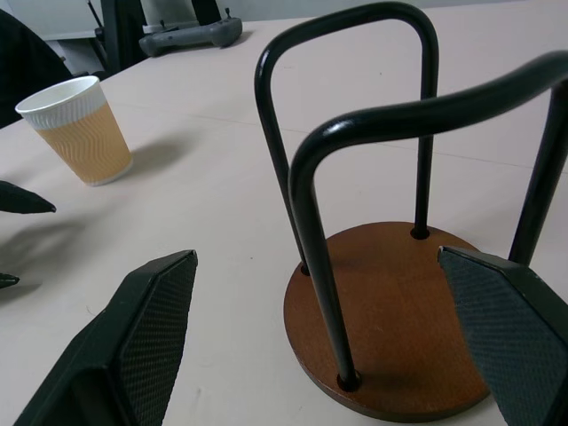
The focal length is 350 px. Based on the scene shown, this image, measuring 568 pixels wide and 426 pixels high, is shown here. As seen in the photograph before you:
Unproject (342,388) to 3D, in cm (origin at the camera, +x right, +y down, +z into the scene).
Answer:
(2.5, 7.1, 14.1)

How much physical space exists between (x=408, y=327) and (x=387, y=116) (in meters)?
0.123

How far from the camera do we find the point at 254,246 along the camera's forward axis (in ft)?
0.731

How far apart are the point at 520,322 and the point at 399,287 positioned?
10.6 cm

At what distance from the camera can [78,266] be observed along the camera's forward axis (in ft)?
0.842

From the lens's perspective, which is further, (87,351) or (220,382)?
(220,382)

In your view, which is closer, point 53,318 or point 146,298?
point 146,298

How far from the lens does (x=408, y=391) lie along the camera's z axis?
13.6cm

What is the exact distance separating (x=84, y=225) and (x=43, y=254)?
0.037 metres

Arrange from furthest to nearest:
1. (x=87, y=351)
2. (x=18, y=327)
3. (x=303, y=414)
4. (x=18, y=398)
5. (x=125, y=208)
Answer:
(x=125, y=208), (x=18, y=327), (x=18, y=398), (x=303, y=414), (x=87, y=351)

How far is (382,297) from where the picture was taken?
0.170 meters

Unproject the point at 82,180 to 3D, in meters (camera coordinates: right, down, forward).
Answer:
(-0.200, -0.033, 0.353)

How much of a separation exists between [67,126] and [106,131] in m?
0.035

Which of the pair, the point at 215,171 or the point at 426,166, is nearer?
the point at 426,166

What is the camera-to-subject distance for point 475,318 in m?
0.084

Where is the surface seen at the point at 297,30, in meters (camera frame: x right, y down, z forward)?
(0.005, -0.057, 0.108)

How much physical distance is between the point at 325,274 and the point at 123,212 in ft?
0.821

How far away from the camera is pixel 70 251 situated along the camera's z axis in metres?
0.274

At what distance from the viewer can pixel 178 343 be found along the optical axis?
0.085 metres

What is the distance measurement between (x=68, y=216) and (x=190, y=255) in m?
0.278

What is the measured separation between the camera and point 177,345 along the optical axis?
0.273 ft

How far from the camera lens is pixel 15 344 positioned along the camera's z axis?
0.699ft

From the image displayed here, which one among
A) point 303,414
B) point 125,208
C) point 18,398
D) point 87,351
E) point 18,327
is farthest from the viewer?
point 125,208
